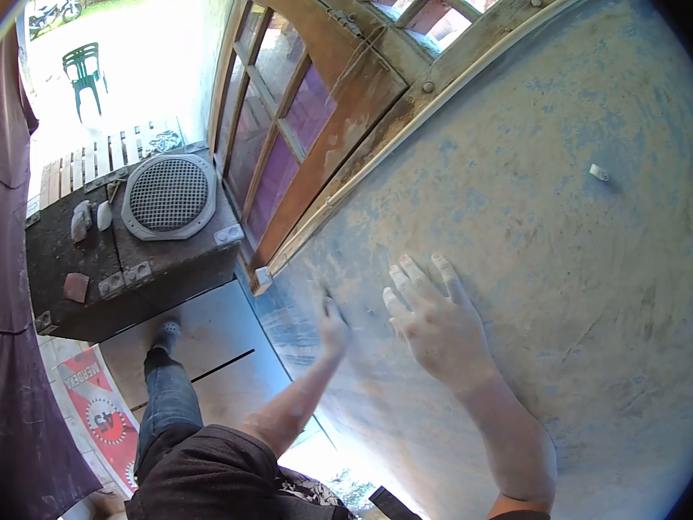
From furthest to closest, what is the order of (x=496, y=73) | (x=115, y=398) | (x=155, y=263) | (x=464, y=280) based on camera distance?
1. (x=115, y=398)
2. (x=155, y=263)
3. (x=464, y=280)
4. (x=496, y=73)

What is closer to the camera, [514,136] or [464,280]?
[514,136]

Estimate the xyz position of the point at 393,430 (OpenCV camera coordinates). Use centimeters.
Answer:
(12.4, 43.7, 57.6)

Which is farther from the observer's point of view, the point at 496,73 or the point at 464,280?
the point at 464,280

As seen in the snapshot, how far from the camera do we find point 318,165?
0.42 metres

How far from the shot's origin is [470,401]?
240 millimetres

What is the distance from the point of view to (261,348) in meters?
1.22

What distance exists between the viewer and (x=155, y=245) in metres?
0.65

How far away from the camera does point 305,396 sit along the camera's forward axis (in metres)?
0.42

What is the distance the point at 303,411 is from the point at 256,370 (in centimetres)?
88.2

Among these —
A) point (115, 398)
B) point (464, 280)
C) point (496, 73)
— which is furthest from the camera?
point (115, 398)

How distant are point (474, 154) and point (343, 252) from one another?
290 mm

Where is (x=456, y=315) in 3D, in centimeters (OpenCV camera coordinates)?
(12.2, 6.0, 27.2)

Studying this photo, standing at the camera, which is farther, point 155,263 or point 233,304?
point 233,304

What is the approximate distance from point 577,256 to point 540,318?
7.8 cm

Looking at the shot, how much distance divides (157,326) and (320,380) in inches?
40.80

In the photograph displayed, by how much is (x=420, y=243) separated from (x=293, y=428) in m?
0.36

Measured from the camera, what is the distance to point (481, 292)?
26.9 cm

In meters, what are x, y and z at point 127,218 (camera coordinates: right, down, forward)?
(-0.677, -0.138, 0.612)

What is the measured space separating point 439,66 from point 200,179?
0.80 meters

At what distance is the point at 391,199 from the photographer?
0.33 m

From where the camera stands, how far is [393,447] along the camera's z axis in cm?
61.9

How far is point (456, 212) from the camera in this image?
0.865 ft
